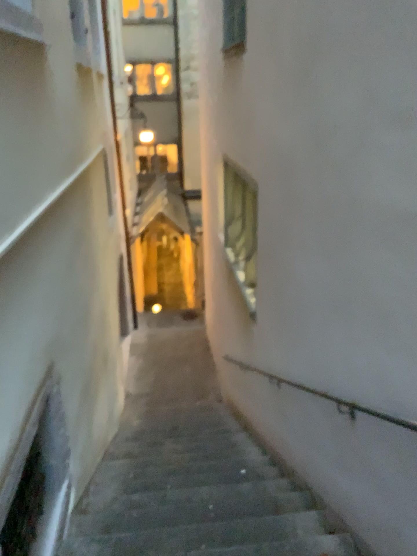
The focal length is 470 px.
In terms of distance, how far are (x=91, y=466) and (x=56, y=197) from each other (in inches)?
96.5

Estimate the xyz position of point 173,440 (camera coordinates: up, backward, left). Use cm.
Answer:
(-179, -498, 36)

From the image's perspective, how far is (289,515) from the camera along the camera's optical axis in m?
3.02

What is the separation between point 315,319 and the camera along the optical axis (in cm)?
294

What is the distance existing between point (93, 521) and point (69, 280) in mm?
1601

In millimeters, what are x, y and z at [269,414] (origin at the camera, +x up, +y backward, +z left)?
(-1296, -4273, -560)

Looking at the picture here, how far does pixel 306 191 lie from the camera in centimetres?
293

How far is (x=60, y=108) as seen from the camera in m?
3.42

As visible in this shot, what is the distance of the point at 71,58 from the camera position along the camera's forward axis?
4.04m

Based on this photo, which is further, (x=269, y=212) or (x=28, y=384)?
(x=269, y=212)

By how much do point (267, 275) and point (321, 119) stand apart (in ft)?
5.47

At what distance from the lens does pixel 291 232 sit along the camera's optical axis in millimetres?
3312

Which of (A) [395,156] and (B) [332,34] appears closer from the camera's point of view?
(A) [395,156]

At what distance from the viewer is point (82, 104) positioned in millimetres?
4375

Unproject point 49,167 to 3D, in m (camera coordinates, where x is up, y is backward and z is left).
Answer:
(0.67, -3.03, 1.01)

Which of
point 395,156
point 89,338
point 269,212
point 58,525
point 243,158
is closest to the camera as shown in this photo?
point 395,156

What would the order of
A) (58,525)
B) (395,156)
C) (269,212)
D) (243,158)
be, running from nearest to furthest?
(395,156), (58,525), (269,212), (243,158)

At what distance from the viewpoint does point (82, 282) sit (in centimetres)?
390

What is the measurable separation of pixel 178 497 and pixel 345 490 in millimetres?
1377

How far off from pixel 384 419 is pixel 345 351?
1.55 ft

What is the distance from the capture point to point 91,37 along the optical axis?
4.97m

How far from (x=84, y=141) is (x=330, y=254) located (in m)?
2.75
